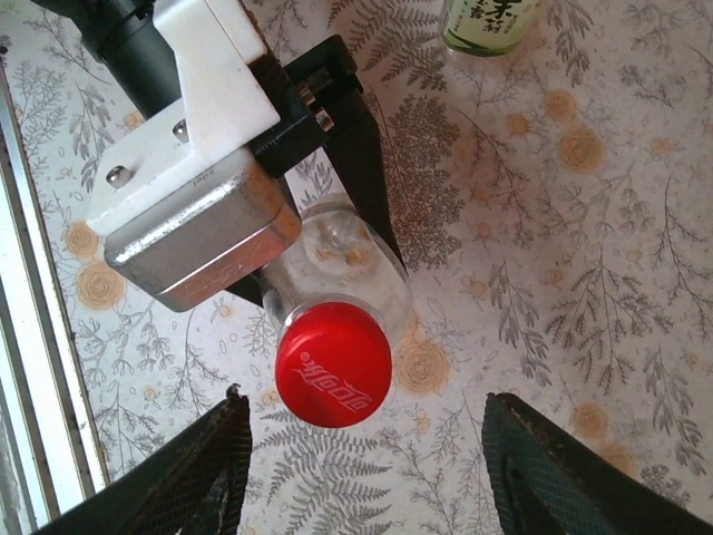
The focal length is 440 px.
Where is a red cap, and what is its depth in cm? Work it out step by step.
Location: (332, 370)
Edge pixels: (333, 302), (333, 427)
Span in the image = 427 - 302 = 125 px
True span: about 3.2 cm
Distance from the camera = focal length * true span / span in the image = 440 * 3.2 / 125 = 11.3 cm
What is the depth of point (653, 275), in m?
0.351
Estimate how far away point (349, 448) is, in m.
0.342
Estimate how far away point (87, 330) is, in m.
0.344
